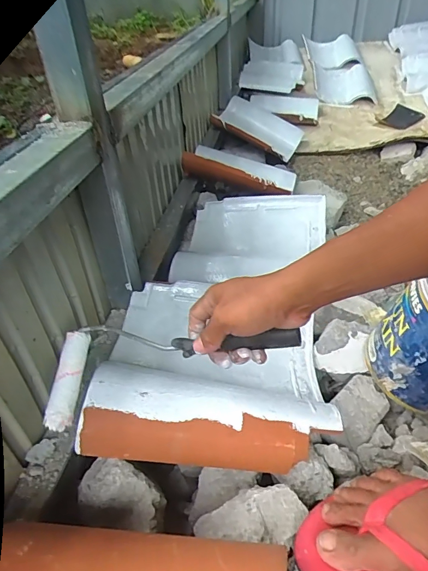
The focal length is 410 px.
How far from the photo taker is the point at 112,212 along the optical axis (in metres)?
0.621

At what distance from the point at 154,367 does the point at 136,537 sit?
0.236 meters

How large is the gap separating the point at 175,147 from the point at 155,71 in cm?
56.0

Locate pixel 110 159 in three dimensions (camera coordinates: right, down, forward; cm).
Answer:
(-14.9, -18.2, 58.6)

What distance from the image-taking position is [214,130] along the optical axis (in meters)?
1.516

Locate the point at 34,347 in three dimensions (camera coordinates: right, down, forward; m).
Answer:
(-0.230, 0.079, 0.518)

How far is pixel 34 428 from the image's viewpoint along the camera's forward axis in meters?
0.530

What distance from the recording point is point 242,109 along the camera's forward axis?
66.44 inches

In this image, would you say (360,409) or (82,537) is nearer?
(82,537)

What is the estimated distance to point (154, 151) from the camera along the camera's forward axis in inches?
50.96

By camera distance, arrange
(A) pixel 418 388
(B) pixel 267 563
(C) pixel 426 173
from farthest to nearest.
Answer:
(C) pixel 426 173
(A) pixel 418 388
(B) pixel 267 563

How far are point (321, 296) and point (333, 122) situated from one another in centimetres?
171.4

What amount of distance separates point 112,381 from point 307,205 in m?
0.667

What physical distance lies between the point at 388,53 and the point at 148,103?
2316 mm

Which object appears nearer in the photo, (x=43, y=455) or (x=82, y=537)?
(x=82, y=537)

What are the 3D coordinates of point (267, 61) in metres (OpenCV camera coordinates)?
(0.308, -1.295, 2.351)

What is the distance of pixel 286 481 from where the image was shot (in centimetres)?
50.3

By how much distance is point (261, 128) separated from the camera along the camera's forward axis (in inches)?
64.49

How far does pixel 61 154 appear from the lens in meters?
0.455

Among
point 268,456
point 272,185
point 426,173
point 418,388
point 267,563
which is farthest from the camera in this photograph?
point 426,173

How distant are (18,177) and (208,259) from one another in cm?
50.4

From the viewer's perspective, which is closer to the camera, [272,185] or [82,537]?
[82,537]

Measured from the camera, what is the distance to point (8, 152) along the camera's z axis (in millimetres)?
460
